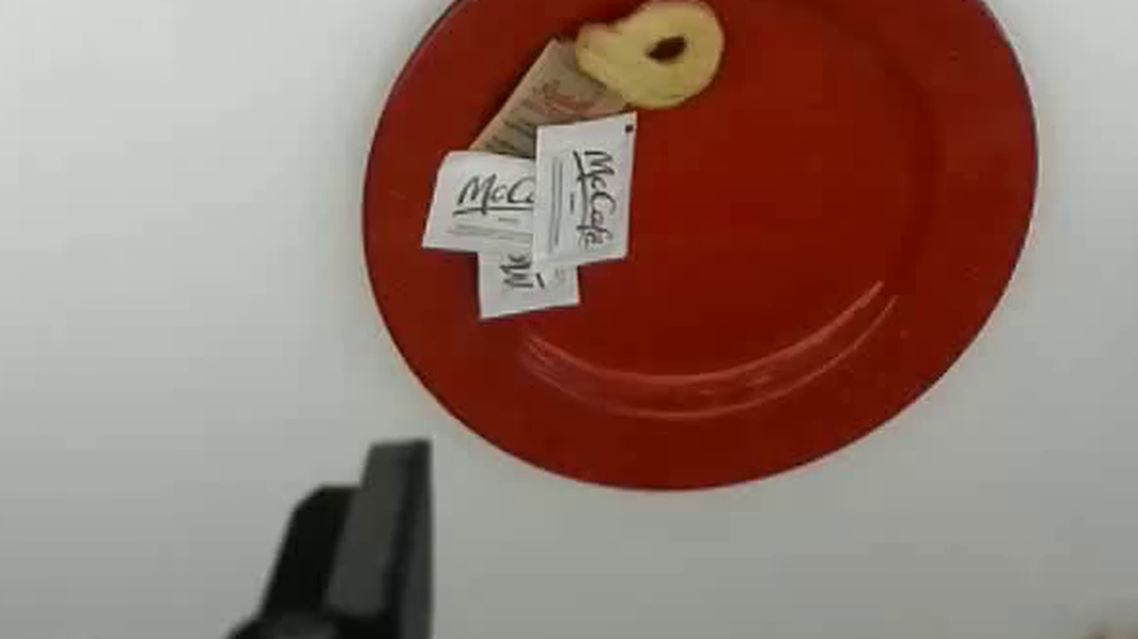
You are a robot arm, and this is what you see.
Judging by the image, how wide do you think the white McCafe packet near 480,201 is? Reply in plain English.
The true width of the white McCafe packet near 480,201 is 1.5 inches.
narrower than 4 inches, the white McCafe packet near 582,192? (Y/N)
Y
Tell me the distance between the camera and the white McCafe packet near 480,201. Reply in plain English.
The white McCafe packet near 480,201 is at a depth of 21.8 inches.
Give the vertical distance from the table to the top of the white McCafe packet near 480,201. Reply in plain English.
Measured up from the table, the highest point of the white McCafe packet near 480,201 is at 0.6 inches.
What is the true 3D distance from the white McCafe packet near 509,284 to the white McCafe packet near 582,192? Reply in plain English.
The white McCafe packet near 509,284 and the white McCafe packet near 582,192 are 2.0 inches apart.
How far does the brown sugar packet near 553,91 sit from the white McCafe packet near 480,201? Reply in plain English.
The estimated distance from the brown sugar packet near 553,91 to the white McCafe packet near 480,201 is 2.1 inches.
